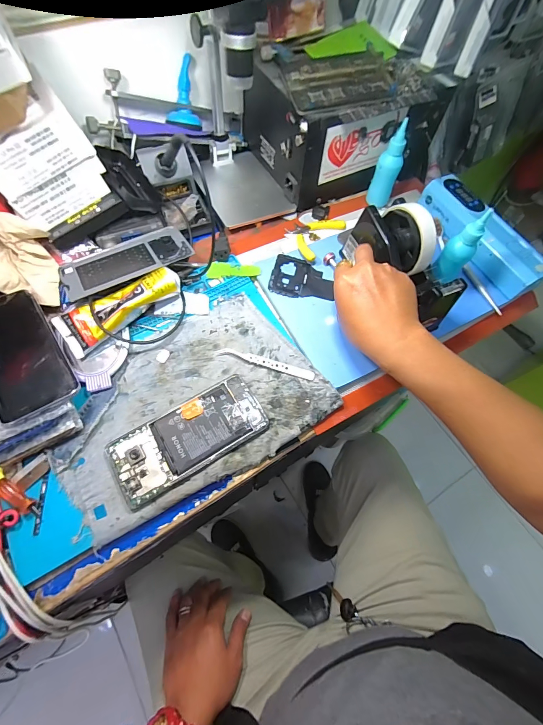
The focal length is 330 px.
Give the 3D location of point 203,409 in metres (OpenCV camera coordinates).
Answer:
(-0.075, 0.052, 0.362)

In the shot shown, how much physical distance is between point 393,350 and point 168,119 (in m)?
0.500

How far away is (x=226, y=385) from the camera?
378mm

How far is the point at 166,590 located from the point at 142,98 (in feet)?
2.473

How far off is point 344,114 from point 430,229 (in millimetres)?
188

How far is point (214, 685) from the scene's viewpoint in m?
0.400

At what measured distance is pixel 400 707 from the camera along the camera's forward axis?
0.291m

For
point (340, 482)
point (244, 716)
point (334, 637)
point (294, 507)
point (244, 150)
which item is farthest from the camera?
point (294, 507)

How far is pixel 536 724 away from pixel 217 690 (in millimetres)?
336

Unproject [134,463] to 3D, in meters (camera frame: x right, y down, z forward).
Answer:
(-0.141, 0.103, 0.336)

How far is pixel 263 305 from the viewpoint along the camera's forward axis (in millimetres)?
432

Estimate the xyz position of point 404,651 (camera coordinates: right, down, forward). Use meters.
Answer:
(0.144, 0.313, 0.355)

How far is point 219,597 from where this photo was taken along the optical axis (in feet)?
1.600

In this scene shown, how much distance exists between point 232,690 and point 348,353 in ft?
1.467

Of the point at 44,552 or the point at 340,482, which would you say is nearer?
the point at 44,552

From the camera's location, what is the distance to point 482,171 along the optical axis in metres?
1.303

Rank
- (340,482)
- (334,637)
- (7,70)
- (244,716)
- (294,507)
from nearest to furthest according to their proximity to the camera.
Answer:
(7,70), (244,716), (334,637), (340,482), (294,507)

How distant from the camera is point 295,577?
99.7cm

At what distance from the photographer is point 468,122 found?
2.155 feet

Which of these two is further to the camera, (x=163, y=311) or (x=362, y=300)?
(x=163, y=311)

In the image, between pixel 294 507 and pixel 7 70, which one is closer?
pixel 7 70

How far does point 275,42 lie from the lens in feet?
1.456

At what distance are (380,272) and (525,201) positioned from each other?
174.7cm
